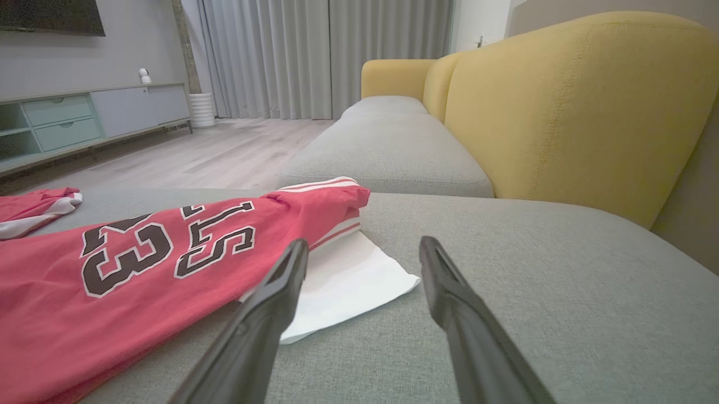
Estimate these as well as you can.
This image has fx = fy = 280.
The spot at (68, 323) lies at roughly 213 mm from the camera.
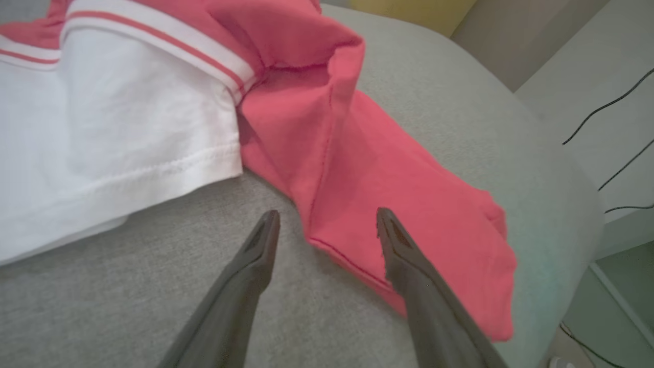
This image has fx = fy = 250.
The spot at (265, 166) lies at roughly 139 mm from the camera.
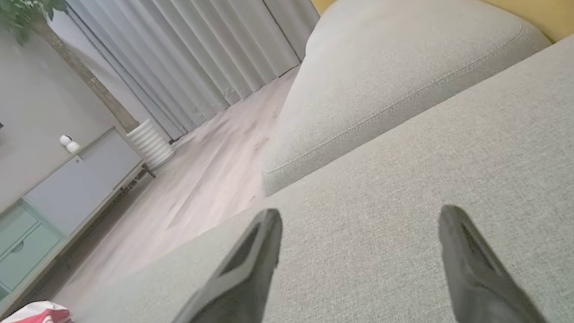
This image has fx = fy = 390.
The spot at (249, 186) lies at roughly 1849 mm from the camera.
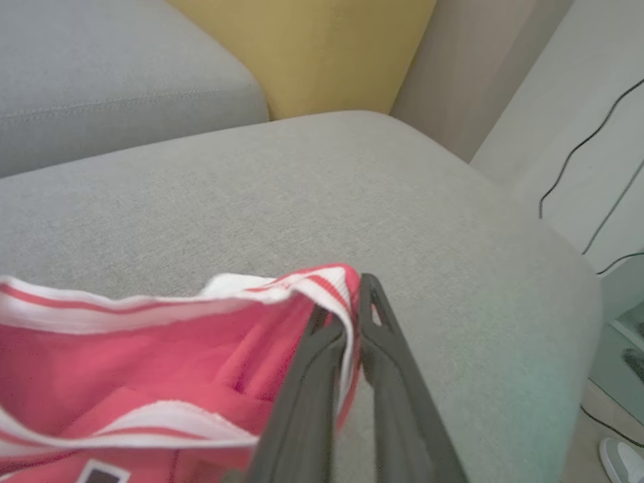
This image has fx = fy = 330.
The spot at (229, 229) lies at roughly 285 mm from the camera.
